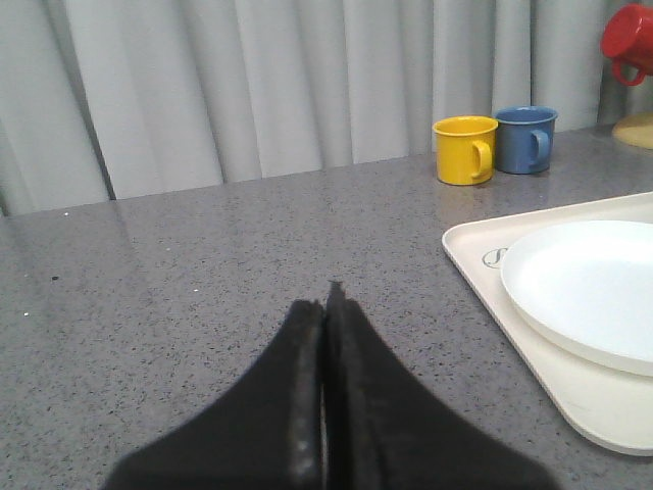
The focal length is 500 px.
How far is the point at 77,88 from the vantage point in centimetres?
67.1

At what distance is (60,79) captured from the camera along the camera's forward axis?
2.131 ft

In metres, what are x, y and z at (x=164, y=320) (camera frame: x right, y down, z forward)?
(-0.141, 0.085, 0.437)

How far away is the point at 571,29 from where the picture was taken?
70.6 cm

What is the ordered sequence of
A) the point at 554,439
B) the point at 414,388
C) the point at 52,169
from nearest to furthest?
the point at 414,388
the point at 554,439
the point at 52,169

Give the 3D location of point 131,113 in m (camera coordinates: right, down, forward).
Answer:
(-0.261, -0.144, 0.670)

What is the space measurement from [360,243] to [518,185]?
0.742ft

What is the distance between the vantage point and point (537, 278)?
16.72 inches

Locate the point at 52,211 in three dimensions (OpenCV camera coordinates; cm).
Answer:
(-38.7, -1.5, 71.1)

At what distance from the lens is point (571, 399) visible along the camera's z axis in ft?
1.008

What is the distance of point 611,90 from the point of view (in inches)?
30.31

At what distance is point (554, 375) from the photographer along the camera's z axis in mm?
326

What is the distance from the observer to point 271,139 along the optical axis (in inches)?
28.22

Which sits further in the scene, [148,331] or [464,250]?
[464,250]

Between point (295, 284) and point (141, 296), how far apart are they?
14.8 cm

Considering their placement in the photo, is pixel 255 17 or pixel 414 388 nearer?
pixel 414 388

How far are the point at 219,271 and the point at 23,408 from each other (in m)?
0.198

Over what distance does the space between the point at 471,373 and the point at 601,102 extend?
0.613m

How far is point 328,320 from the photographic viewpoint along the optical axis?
11.7 centimetres

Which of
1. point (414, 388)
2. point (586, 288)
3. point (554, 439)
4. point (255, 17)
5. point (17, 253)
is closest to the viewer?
point (414, 388)

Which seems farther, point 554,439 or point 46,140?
point 46,140

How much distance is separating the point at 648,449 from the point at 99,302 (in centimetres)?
44.0
